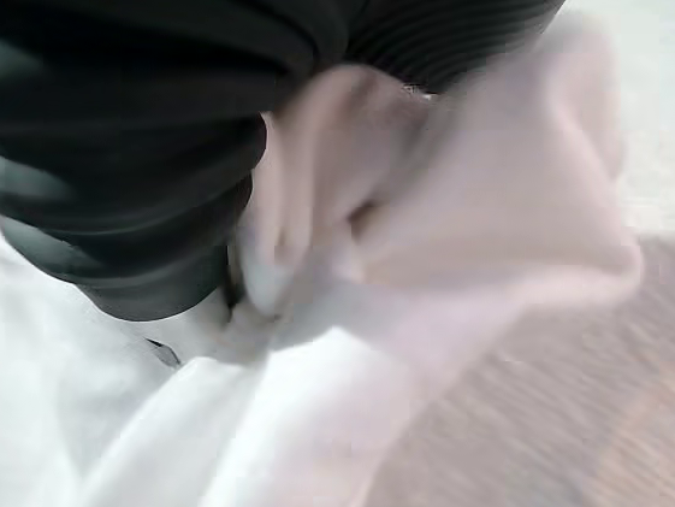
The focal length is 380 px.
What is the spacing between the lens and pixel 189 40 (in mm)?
63

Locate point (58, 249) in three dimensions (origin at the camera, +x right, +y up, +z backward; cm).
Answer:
(-5.5, 0.1, -7.4)

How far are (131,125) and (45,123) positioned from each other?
1.2 cm

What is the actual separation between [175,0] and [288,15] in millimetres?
21

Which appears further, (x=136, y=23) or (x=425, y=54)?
(x=425, y=54)

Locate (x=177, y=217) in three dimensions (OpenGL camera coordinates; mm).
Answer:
(-27, 6, -64)

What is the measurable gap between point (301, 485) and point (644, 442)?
101mm

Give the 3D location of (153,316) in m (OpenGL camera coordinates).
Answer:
(-0.037, -0.013, -0.076)

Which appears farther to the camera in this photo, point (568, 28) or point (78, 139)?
point (568, 28)

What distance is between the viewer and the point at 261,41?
6.9 cm

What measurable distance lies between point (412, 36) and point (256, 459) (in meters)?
0.099

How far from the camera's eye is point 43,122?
0.058m

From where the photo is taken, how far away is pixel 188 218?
0.211 ft

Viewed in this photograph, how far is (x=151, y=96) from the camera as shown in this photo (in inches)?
2.44

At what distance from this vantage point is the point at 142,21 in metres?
0.057

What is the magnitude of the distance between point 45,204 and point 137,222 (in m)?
0.025

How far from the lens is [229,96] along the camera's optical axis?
2.76 inches

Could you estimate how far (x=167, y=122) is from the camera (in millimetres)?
64

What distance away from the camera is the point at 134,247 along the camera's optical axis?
2.43 inches

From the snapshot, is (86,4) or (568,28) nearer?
(86,4)

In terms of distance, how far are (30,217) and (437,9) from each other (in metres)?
0.095
